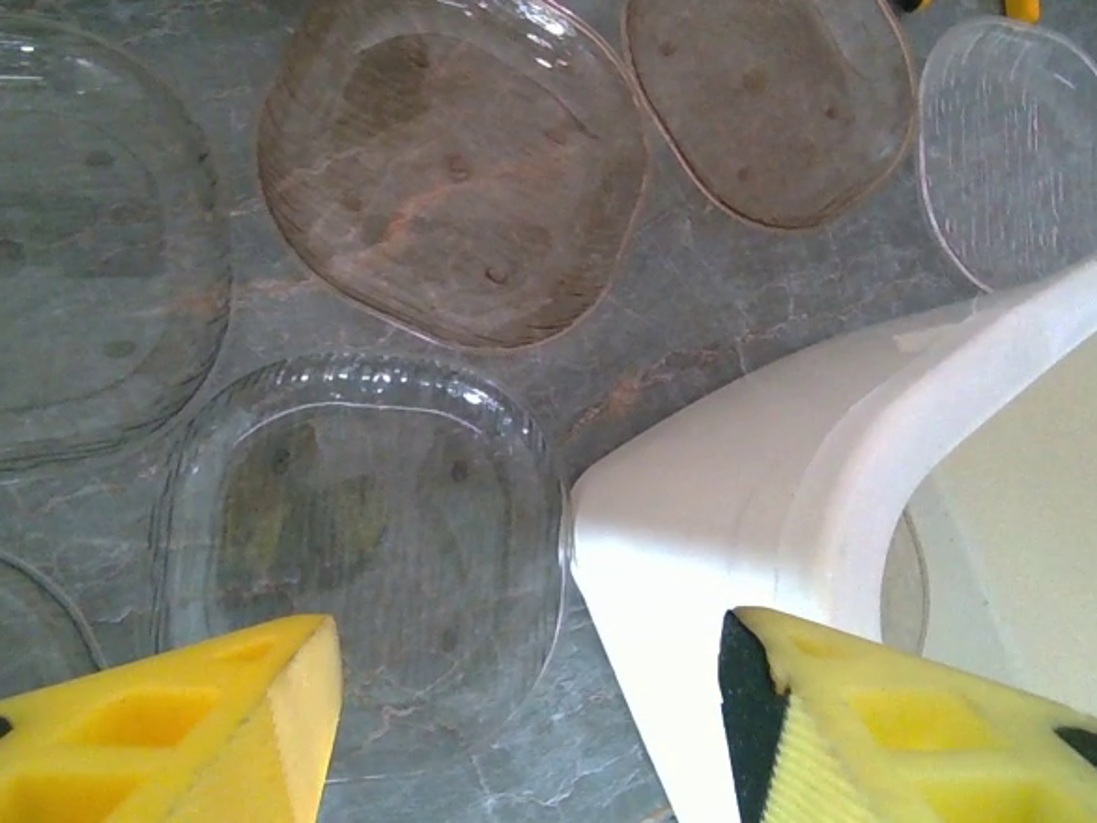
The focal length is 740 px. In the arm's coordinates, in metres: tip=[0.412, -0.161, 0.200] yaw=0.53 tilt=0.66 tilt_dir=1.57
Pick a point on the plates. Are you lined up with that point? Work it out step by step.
Plates: at (455, 139)
Where the gripper would land if lowered straight down: (344, 524)
Error right in the picture ~ 0.040 m
Error up in the picture ~ 0.149 m
Picture right, in the arm's axes = (cos(yaw), sin(yaw)) = (cos(0.53), sin(0.53)) = (0.863, 0.506)
Picture up, in the arm's axes = (-sin(yaw), cos(yaw)) = (-0.506, 0.863)
Move = error right * picture right + error up * picture up = 0.040 * (0.863, 0.506) + 0.149 * (-0.506, 0.863) = (-0.041, 0.149) m
New position = tip + move = (0.412, -0.161) + (-0.041, 0.149) = (0.371, -0.012) m
Length of the move = sqrt((-0.041)**2 + 0.149**2) = 0.155 m
Lined up (within 0.02 m)? 0.155 >= 0.02, so no
